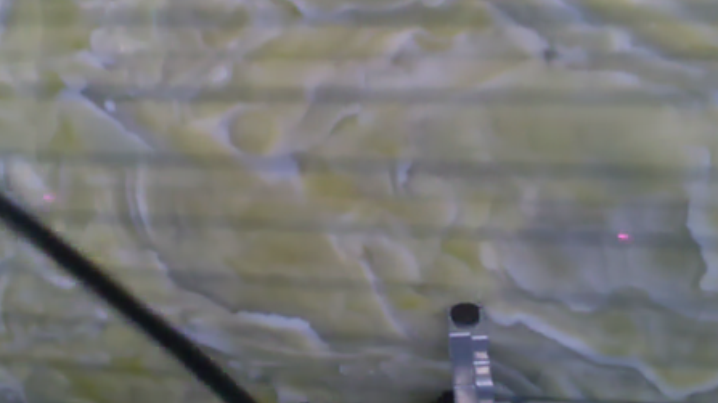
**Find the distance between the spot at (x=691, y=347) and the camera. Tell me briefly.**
Approximately 42.0 centimetres.

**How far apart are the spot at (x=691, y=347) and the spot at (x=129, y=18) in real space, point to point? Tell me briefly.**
Estimated: 35.4 centimetres.

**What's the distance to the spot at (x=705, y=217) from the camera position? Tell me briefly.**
Around 38.1 centimetres.

